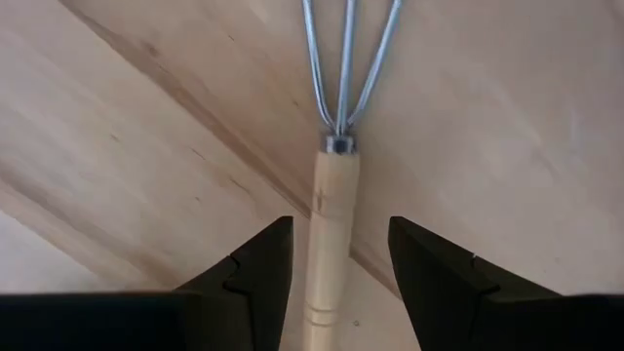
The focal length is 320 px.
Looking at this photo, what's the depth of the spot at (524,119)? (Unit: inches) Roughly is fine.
5
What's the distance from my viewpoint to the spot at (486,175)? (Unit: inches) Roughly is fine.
5
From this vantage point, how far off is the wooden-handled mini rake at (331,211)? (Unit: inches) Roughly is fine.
5
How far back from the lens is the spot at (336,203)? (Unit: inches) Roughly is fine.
5
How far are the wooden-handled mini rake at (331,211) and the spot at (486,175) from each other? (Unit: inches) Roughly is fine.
3
